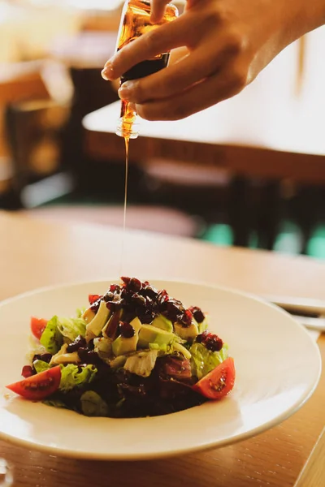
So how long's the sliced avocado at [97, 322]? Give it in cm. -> 3.4 cm
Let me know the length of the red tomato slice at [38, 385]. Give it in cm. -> 3.9 cm
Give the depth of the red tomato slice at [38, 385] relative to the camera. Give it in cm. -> 81.8 cm
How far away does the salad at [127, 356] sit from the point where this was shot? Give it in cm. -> 83.7 cm
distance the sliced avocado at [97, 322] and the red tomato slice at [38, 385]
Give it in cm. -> 8.0 cm
